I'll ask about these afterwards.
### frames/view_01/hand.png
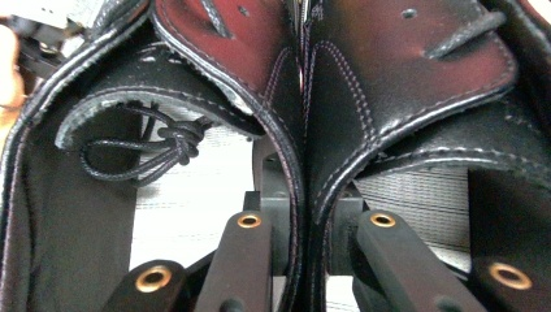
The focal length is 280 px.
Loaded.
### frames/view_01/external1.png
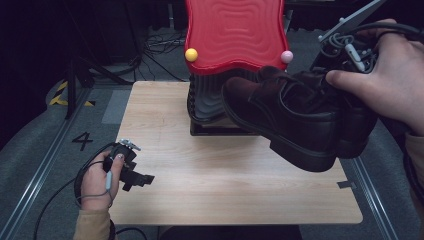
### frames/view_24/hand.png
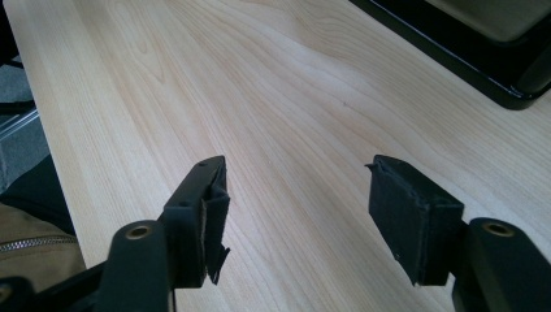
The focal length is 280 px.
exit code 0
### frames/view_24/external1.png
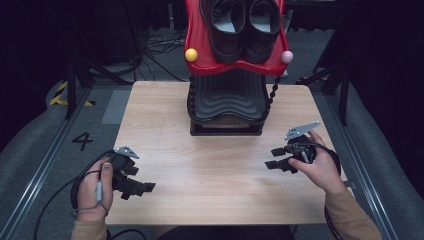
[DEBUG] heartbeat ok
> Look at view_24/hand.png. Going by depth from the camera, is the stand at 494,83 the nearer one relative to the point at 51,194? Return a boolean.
true
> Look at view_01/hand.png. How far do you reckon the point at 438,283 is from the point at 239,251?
1.6 inches
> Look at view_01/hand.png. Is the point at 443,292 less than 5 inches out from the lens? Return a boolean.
true
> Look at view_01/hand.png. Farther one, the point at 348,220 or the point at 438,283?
the point at 348,220
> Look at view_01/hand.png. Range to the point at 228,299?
2.0 inches
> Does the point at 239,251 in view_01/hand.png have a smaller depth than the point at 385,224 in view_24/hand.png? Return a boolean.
true
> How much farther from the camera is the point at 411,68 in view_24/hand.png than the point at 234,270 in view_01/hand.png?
6.3 inches
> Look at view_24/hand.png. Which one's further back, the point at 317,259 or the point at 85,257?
the point at 85,257
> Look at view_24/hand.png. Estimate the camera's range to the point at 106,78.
11.3 inches
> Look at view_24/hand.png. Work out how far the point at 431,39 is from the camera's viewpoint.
8.4 inches
